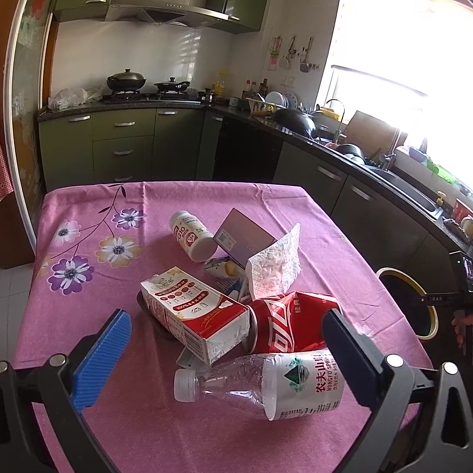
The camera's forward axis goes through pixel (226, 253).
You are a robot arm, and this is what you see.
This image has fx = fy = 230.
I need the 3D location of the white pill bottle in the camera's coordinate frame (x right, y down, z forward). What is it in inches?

[-1.8, -0.6, 12.5]

